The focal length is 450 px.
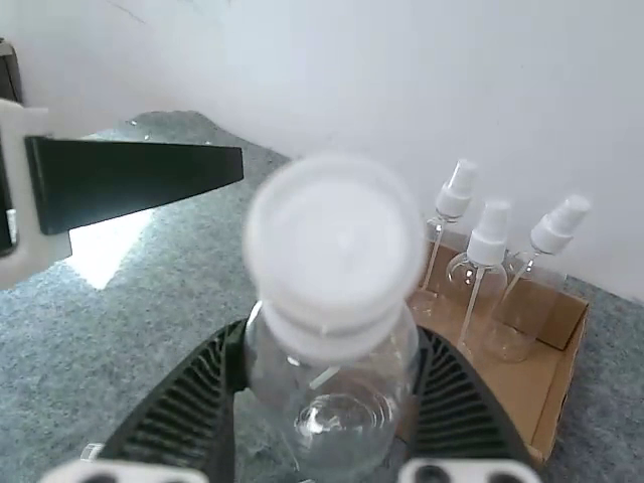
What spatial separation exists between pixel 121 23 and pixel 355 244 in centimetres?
81.3

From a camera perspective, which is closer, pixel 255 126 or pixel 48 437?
pixel 48 437

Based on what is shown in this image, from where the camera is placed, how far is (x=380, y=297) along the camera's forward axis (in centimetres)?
7.9

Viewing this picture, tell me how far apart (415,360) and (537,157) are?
0.38 metres

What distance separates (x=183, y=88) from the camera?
70.9 cm

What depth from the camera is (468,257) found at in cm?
29.9

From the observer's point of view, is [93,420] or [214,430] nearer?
[214,430]

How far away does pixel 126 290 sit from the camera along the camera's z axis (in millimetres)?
395

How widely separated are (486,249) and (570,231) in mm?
55

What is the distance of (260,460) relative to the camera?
0.923 feet

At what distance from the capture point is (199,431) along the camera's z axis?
0.288ft

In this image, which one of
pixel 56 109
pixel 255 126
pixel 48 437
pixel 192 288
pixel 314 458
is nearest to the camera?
pixel 314 458

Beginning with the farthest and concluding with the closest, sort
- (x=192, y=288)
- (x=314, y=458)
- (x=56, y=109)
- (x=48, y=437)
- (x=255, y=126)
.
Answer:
(x=56, y=109) → (x=255, y=126) → (x=192, y=288) → (x=48, y=437) → (x=314, y=458)

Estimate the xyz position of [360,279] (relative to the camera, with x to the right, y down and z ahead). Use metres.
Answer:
(0.005, 0.006, 0.079)

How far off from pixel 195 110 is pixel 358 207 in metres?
0.70

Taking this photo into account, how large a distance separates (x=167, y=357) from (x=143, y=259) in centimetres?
13.1

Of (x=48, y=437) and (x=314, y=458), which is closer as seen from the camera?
(x=314, y=458)

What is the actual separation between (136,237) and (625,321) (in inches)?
18.62

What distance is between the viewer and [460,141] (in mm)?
470

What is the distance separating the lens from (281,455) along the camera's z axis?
28.5 cm

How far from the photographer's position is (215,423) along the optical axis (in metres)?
0.09

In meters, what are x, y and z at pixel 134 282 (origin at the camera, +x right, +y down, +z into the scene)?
(-0.176, 0.035, 0.405)

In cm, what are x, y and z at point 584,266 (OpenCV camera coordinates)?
(25.2, 2.4, 45.4)
